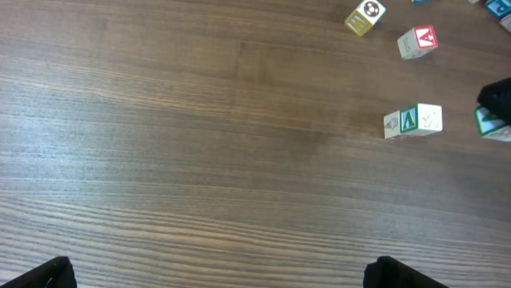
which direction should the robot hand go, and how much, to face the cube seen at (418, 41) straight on right: 24.6 cm; up: 4.1 cm
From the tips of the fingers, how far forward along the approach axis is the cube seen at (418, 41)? 35.0 cm
